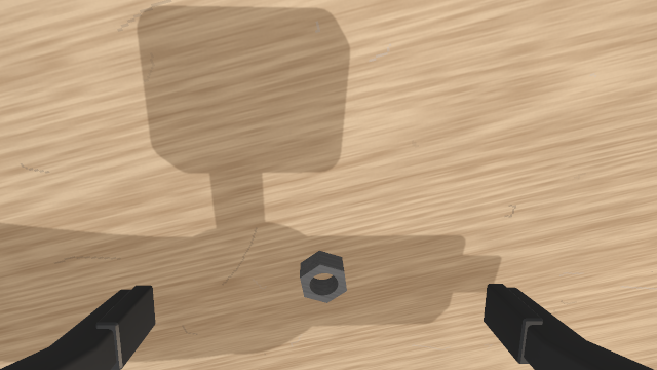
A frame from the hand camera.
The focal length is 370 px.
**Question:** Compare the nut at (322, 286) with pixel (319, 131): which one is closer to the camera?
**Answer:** Closer: pixel (319, 131)

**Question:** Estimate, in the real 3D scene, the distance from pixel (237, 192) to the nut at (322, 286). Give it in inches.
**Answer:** ~1.9 inches

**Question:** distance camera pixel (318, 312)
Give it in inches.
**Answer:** 6.0 inches from the camera.

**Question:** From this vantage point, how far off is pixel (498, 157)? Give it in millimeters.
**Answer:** It's 124 millimeters away.

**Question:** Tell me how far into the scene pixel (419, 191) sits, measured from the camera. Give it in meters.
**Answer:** It's 0.128 meters away.

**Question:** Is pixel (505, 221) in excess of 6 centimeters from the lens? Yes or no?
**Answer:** Yes

